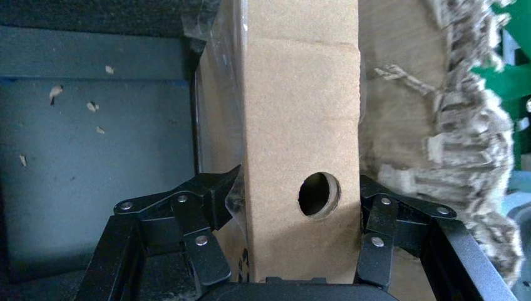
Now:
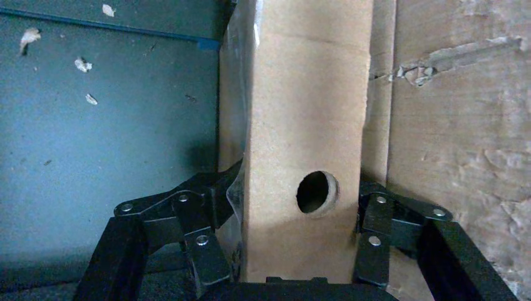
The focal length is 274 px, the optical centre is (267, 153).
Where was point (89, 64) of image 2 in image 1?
[97, 105]
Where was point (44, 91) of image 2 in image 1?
[67, 128]
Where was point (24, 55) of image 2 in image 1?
[52, 104]
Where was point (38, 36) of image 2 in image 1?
[61, 90]
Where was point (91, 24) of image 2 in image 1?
[97, 79]
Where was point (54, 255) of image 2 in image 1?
[80, 248]
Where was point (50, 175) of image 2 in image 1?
[74, 188]
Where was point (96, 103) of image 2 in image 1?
[103, 132]
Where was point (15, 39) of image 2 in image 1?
[45, 94]
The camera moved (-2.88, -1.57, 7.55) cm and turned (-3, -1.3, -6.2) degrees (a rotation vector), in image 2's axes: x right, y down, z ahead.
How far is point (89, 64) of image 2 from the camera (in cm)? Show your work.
In image 1: (97, 105)
Lens distortion: small
Corrected for the turn = (97, 105) rotated by (3, 1.3, 6.2) degrees = (110, 73)
Parallax in x = 110 - 89 = 21 px
Pixels from centre = 110 - 267 = -157 px
Depth = (focal length * move right - pixels from centre * move ahead) / parallax = (274 * (-2.88) - (-157) * 7.55) / 21 = (-789.12 - (-1185.35)) / 21 = 396.23 / 21 = 18.9 cm
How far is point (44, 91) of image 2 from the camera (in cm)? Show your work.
In image 1: (67, 128)
Lens distortion: small
Corrected for the turn = (67, 128) rotated by (3, 1.3, 6.2) degrees = (79, 93)
Parallax in x = 79 - 44 = 35 px
Pixels from centre = 79 - 267 = -188 px
Depth = (focal length * move right - pixels from centre * move ahead) / parallax = (274 * (-2.88) - (-188) * 7.55) / 35 = (-789.12 - (-1419.4)) / 35 = 630.28 / 35 = 18.0 cm
